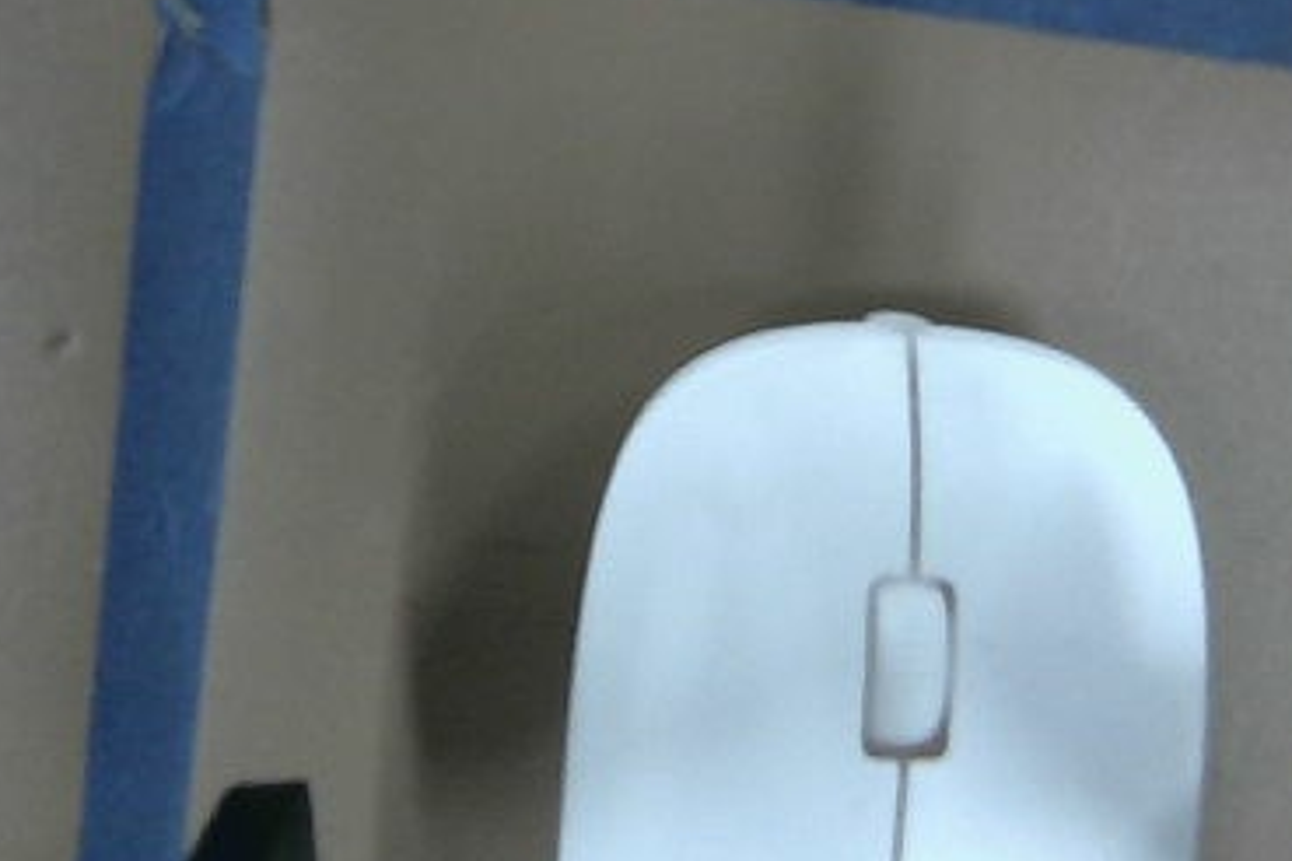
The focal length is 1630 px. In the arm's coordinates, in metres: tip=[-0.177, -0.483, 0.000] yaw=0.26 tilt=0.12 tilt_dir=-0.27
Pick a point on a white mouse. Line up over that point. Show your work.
White mouse: pixel (877, 715)
Spot straight below the gripper: (799, 810)
Offset right in the picture: about 0.004 m
Offset up in the picture: about 0.019 m
Picture right, in the arm's axes = (cos(yaw), sin(yaw)) = (cos(0.26), sin(0.26)) = (0.966, 0.257)
Picture up, in the arm's axes = (-sin(yaw), cos(yaw)) = (-0.257, 0.966)
Move = offset right * picture right + offset up * picture up = 0.004 * (0.966, 0.257) + 0.019 * (-0.257, 0.966) = (-0.001, 0.019) m
New position = tip + move = (-0.177, -0.483) + (-0.001, 0.019) = (-0.178, -0.464) m
Length of the move = sqrt((-0.001)^2 + 0.019^2) = 0.019 m
Lined up to begin with (within 0.02 m)? 0.019 < 0.02, so yes
